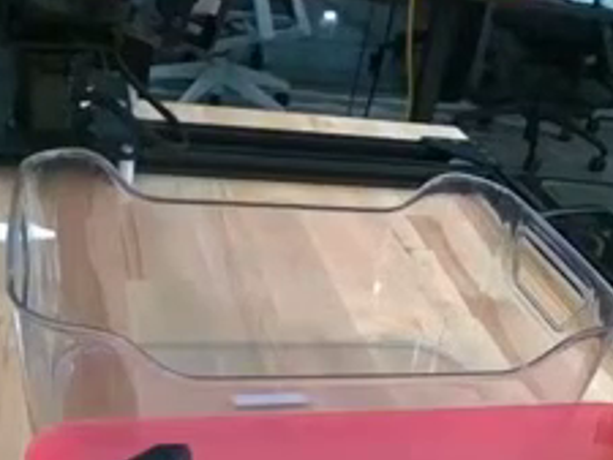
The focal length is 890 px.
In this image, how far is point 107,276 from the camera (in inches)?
21.68

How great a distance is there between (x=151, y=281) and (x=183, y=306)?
0.104ft

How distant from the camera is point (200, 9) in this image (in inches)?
20.55

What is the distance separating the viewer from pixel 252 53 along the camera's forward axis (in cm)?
382.0

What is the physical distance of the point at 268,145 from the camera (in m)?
0.759

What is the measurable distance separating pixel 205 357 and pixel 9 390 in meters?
0.102

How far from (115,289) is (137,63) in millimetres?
230

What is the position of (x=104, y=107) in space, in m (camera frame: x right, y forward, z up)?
(-0.147, 0.687, 0.088)

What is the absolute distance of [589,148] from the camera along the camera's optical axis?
3.773 metres

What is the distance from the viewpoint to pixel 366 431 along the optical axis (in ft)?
1.137

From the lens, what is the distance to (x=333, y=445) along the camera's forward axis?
0.345 m

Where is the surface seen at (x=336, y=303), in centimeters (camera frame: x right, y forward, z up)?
(2.0, 56.0, -4.7)

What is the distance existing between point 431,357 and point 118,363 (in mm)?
214

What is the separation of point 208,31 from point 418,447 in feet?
0.938

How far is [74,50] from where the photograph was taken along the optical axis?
0.676 meters

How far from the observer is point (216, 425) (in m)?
0.328

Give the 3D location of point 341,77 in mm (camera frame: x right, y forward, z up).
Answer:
(160, 3870, 636)
